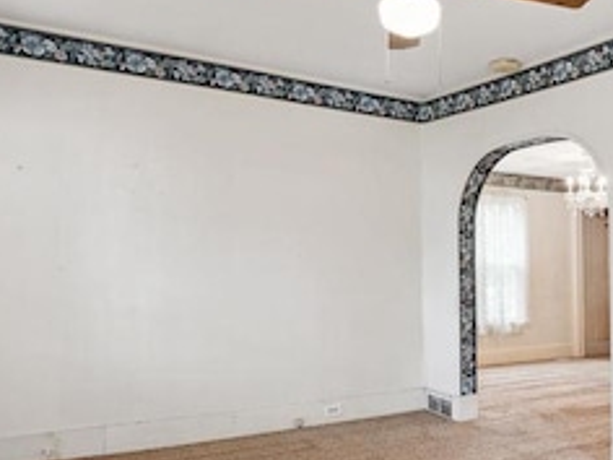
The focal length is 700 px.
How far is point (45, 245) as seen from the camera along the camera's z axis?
4.78 metres

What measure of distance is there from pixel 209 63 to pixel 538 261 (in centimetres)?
530

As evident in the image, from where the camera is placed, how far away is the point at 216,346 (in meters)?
5.13

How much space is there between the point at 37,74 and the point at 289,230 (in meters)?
1.80

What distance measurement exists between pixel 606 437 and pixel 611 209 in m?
1.75

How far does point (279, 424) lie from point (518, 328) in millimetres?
4304

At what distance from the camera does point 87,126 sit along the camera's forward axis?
488cm

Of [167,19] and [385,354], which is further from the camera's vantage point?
[385,354]

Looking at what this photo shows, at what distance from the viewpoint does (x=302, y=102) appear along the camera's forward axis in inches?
213

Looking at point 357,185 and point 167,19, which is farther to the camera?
point 357,185

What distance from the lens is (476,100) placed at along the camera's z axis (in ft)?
16.8

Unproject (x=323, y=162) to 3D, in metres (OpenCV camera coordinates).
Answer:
(0.19, -0.50, 5.47)

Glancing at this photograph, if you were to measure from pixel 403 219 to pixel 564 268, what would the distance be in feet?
13.5

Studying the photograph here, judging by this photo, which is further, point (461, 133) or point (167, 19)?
point (461, 133)

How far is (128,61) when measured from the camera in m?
4.97

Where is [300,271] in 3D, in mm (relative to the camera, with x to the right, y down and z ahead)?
(10, 323, 5389)

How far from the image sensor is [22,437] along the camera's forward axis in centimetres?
468

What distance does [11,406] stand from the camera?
467 cm

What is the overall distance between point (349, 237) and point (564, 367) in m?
3.80

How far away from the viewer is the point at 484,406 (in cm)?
575

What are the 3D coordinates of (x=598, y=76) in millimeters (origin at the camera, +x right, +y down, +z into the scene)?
(1757, -928, 3938)
